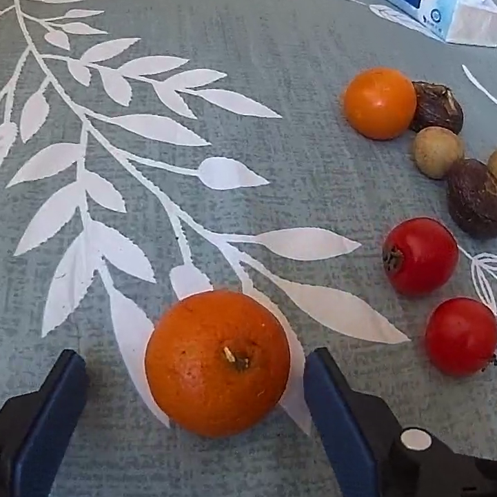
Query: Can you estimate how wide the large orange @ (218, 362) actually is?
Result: 0.037 metres
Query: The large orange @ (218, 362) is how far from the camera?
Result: 0.097 metres
